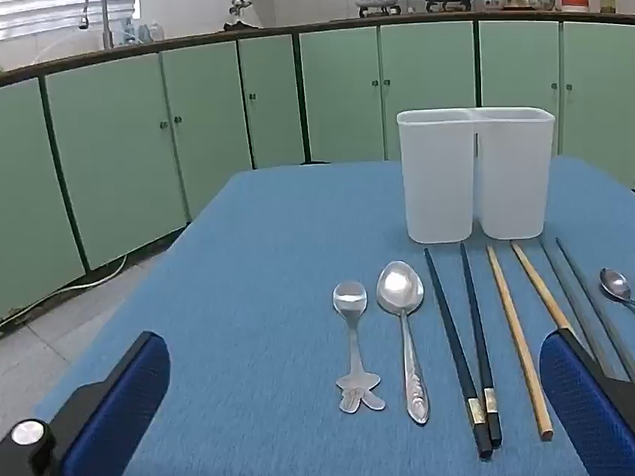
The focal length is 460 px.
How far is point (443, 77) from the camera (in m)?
1.960
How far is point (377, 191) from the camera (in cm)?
60.1
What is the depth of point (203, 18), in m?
2.341
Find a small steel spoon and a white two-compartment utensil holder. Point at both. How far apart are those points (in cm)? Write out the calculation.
Small steel spoon: at (615, 285), depth ≈ 33.0 cm
White two-compartment utensil holder: at (448, 183), depth ≈ 42.7 cm
Gap in the image plane ≈ 15.2 cm
Depth gap = 42.7 − 33.0 = 9.7 cm
Distance = √(gap in the image plane² + depth gap²) = √(15.2² + 9.7²) = 18.0 cm
